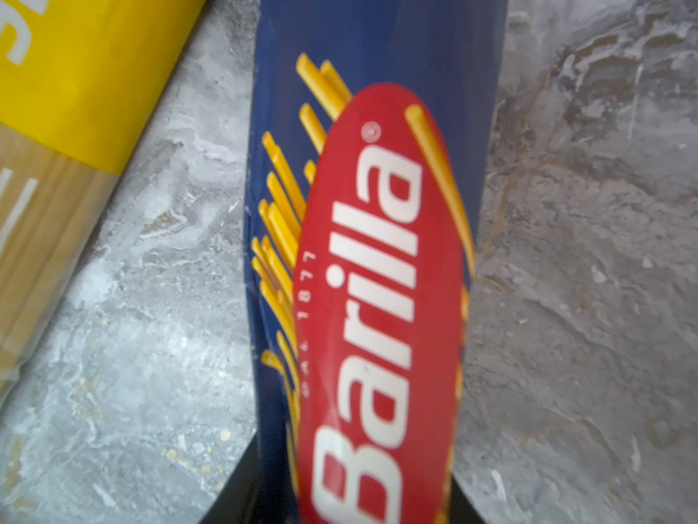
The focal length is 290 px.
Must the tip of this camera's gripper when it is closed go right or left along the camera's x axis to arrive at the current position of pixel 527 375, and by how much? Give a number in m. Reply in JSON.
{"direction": "right", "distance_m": 0.077}

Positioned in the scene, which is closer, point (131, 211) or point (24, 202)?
point (24, 202)

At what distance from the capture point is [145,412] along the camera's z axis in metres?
0.113

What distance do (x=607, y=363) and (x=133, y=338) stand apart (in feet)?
0.614

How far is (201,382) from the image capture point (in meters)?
0.113

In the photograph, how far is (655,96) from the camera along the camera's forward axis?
11.9 centimetres

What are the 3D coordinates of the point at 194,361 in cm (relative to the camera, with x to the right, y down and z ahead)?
(-6.2, 3.7, 11.3)

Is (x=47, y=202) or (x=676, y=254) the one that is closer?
(x=47, y=202)

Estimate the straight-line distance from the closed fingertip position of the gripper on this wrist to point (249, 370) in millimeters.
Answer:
39

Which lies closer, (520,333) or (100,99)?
(100,99)

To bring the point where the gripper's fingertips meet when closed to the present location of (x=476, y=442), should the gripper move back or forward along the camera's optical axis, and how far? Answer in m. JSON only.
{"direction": "forward", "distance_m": 0.026}

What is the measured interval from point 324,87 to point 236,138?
0.066 meters

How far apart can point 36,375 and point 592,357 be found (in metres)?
0.221

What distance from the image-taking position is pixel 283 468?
2.34 inches

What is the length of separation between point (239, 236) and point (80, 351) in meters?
0.077

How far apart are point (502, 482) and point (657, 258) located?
0.102 metres

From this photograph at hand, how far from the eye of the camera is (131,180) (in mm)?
109

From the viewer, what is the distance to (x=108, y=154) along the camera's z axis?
9.6cm

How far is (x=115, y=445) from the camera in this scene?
0.369ft

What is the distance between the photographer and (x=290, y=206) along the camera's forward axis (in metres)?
0.060

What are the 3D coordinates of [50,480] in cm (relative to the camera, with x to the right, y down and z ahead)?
(-12.1, 8.3, 11.2)

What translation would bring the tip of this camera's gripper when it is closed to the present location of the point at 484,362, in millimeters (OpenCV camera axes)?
(60, -12, 25)

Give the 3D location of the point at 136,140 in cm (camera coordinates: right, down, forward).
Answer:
(-8.1, -4.3, 10.5)

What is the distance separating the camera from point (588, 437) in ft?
0.403
